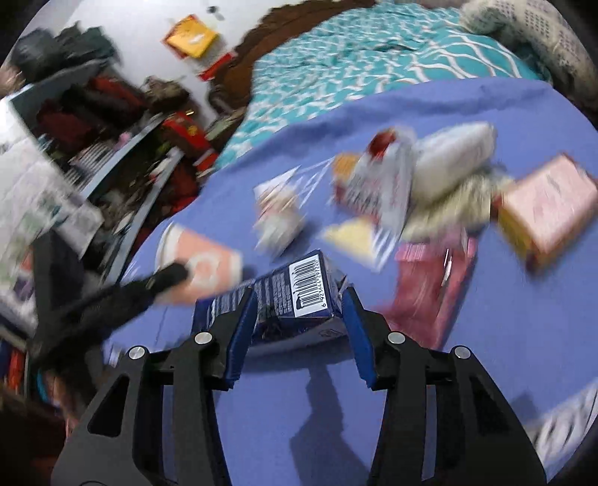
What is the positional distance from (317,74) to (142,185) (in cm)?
121.8

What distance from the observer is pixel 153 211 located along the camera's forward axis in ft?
4.423

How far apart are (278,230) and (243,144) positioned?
0.409m

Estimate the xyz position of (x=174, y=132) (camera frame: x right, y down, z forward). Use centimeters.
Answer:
(-102.0, -88.3, 152.5)

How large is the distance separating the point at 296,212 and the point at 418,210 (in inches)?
4.33

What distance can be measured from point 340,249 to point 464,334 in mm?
125

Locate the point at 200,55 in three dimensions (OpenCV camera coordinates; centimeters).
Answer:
(-84.8, -157.7, 134.7)

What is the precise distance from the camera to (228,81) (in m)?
1.605

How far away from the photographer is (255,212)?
1.084 ft

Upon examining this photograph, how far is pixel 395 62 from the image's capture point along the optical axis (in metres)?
0.488

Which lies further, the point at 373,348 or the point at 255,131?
the point at 255,131

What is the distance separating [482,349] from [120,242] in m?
1.353

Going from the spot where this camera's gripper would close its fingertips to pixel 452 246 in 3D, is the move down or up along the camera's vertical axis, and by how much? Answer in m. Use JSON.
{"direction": "up", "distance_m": 0.033}

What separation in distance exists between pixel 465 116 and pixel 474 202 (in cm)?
18.2

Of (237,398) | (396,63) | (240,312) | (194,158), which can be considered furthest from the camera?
(194,158)

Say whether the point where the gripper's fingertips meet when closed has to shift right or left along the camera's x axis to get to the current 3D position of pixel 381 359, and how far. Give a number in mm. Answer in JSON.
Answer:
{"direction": "right", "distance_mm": 27}

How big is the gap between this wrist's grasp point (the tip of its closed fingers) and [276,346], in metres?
0.035

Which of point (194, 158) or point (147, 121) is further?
point (194, 158)

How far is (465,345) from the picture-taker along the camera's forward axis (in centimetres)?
9.9

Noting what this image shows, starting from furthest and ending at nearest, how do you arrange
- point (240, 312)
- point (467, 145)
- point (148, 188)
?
point (148, 188) > point (467, 145) > point (240, 312)

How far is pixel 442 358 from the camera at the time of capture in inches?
2.55

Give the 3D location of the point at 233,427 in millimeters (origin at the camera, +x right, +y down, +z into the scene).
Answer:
(-55, 155, 138)

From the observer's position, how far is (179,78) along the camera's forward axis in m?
1.519

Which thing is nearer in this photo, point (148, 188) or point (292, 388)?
point (292, 388)

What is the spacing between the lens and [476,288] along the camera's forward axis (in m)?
0.114

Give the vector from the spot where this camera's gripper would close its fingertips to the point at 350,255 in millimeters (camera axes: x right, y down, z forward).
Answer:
(41, -24, 61)

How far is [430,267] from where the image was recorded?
0.128 meters
